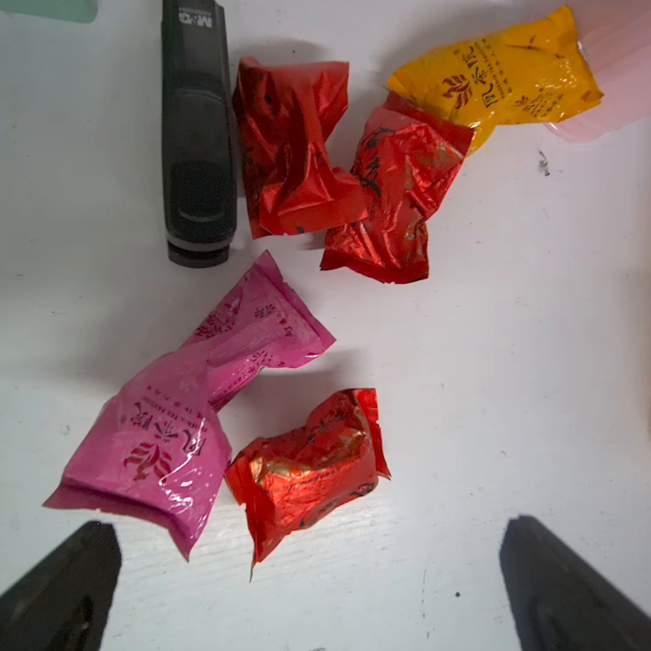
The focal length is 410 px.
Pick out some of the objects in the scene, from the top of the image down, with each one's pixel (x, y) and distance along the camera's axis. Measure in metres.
- yellow candy packet: [537, 71]; 0.207 m
- red candy packet: [286, 116]; 0.181 m
- red candy packet: [407, 161]; 0.197 m
- pink candy packet: [158, 451]; 0.141 m
- red candy packet: [287, 482]; 0.168 m

